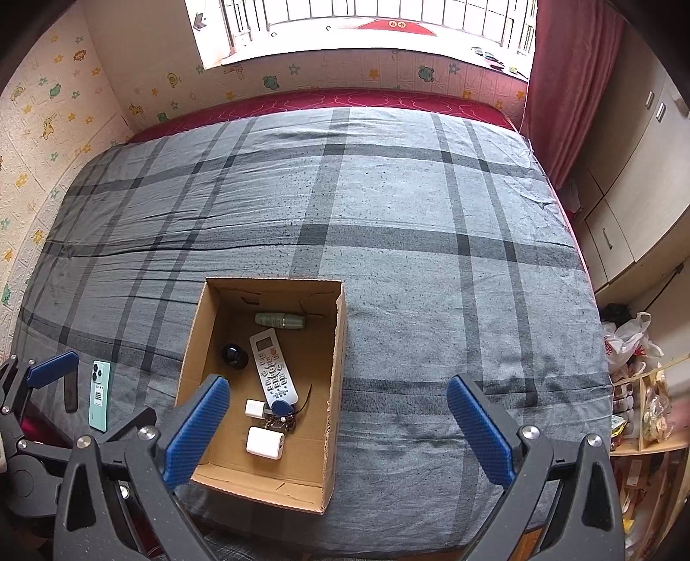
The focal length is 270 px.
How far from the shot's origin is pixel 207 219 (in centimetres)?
58.8

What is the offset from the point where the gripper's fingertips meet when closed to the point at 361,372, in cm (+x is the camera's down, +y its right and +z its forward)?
(7.9, 3.3, 28.0)

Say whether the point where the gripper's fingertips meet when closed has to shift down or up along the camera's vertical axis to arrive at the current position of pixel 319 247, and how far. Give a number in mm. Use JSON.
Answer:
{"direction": "up", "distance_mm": 140}

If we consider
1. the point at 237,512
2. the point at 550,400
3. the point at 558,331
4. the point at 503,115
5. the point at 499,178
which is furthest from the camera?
the point at 503,115

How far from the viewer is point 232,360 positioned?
399 millimetres

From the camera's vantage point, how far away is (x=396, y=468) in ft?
1.110

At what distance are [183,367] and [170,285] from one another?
11.17 inches

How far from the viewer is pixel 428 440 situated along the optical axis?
0.355 meters

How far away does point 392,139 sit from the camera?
2.128 feet

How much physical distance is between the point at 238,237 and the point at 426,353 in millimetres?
456

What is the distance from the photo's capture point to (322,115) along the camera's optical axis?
0.716 metres

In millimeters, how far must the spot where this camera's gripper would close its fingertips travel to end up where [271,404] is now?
288

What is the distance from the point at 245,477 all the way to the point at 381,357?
291mm

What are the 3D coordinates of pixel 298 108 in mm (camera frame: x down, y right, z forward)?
(-750, -163, 834)

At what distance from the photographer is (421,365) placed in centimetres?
40.8

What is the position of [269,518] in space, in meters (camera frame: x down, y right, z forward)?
(0.349, -0.113, 0.306)

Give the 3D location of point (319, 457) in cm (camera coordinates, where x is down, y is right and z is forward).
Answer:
(24.1, -3.2, 35.4)

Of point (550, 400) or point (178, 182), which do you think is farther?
point (178, 182)

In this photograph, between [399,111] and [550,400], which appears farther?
[399,111]

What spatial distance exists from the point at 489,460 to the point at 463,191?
63.8cm

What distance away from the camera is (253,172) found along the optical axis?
2.088 ft

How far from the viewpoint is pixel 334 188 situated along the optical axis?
58.4 cm

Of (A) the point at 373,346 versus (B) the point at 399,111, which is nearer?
(A) the point at 373,346

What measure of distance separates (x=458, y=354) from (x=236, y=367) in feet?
1.226

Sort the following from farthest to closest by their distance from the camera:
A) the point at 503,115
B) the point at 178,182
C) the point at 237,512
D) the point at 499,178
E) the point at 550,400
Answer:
the point at 503,115 > the point at 178,182 > the point at 499,178 > the point at 550,400 > the point at 237,512

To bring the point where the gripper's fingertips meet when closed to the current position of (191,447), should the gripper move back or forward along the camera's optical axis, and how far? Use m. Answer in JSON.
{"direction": "back", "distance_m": 0.051}

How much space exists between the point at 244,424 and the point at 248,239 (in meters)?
0.375
